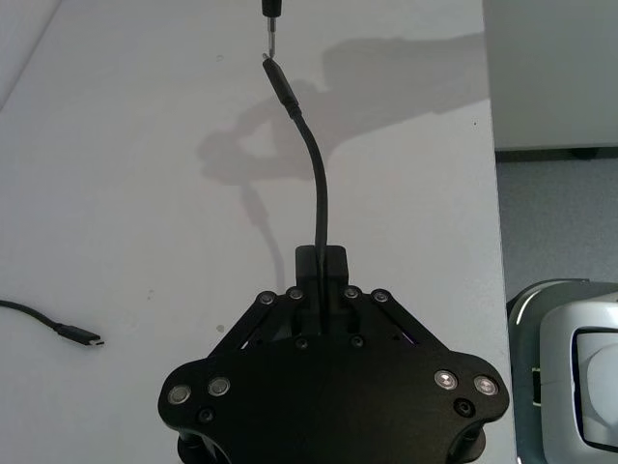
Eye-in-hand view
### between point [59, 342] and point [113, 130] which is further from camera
Point [113, 130]

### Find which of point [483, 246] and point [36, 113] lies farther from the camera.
Point [36, 113]

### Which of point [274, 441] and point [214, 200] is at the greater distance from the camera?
Point [214, 200]

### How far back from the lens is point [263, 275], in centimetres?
Roughly 25.5 cm

